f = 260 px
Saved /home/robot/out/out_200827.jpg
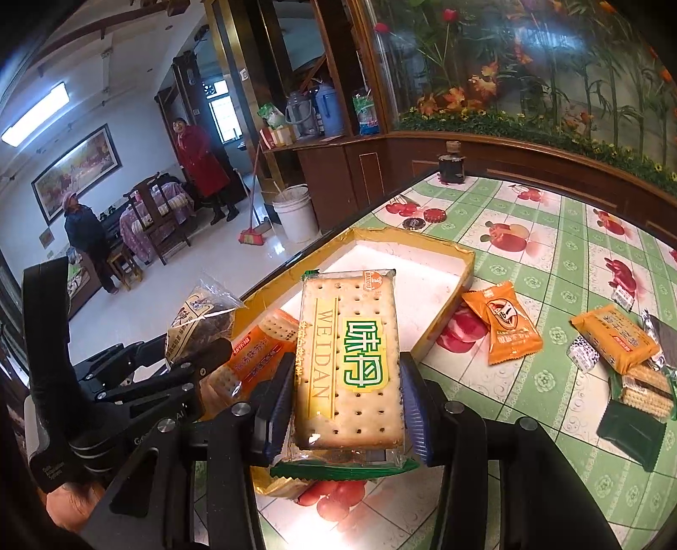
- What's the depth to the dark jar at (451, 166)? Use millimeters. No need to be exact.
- 496 mm
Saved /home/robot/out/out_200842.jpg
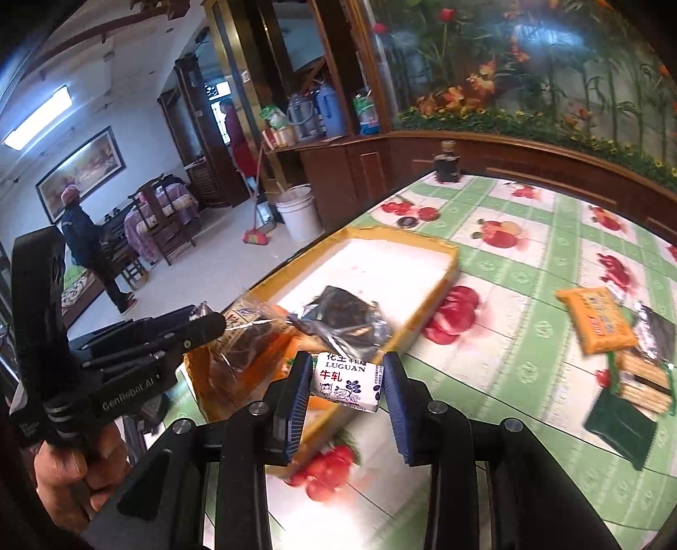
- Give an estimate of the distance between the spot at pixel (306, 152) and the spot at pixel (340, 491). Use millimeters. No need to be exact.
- 1720 mm
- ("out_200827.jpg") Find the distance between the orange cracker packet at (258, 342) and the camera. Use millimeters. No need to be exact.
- 251 mm
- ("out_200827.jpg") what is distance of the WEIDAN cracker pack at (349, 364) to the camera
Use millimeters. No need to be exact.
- 105 mm
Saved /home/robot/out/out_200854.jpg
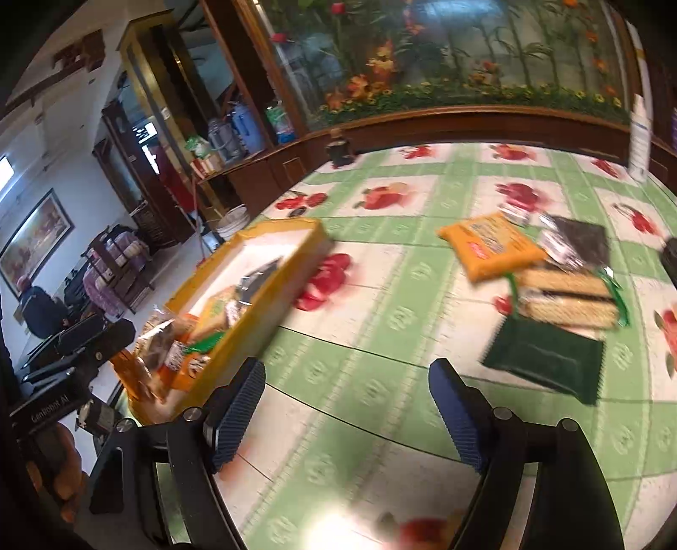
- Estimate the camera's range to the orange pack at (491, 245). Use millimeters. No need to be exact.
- 198 mm
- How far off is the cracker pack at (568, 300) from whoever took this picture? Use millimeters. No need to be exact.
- 130 mm
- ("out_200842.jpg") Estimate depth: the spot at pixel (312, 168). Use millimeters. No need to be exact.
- 1627 mm
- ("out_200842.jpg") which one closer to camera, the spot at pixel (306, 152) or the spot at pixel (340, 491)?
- the spot at pixel (340, 491)
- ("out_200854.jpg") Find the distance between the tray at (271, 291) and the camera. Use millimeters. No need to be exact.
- 238 mm
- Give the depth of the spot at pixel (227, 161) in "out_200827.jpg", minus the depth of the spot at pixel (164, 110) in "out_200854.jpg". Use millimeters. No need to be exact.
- 1790 mm
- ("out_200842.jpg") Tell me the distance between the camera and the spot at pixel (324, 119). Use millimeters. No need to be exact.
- 1441 mm
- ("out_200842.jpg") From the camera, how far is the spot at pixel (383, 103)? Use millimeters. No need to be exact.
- 1186 mm
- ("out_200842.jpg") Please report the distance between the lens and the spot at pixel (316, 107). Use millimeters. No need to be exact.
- 1431 mm
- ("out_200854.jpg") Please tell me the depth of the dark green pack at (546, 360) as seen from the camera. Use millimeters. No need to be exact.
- 127 mm
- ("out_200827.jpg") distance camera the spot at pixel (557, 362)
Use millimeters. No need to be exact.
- 169 mm
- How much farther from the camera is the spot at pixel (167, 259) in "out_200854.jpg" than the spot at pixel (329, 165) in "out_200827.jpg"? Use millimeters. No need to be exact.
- 1642 mm
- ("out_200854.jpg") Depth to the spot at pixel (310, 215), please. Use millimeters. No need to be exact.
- 425 mm
